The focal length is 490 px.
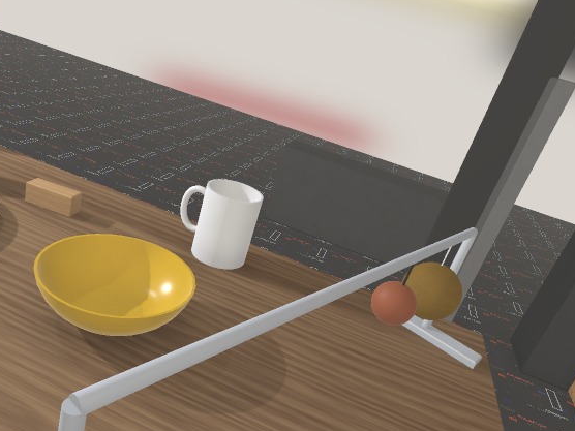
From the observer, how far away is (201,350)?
10.45 inches

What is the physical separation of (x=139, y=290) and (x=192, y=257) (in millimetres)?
139

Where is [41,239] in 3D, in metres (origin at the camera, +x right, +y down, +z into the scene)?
(-0.328, 0.032, 0.633)

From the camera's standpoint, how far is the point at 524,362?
1.934 meters

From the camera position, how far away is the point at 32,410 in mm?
388

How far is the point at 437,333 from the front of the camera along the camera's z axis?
2.291 feet

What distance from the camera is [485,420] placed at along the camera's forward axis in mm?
568

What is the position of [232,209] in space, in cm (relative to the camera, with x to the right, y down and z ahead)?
(-7.6, -0.8, 67.2)

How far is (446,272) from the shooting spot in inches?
23.62

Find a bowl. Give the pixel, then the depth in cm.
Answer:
(113, 283), 57.8 cm

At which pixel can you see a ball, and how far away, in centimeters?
[434,290], 58.7 centimeters

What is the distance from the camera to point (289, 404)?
0.491 meters

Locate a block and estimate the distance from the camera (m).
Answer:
[53,196], 0.703 m

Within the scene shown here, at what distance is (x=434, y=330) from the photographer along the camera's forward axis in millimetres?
704
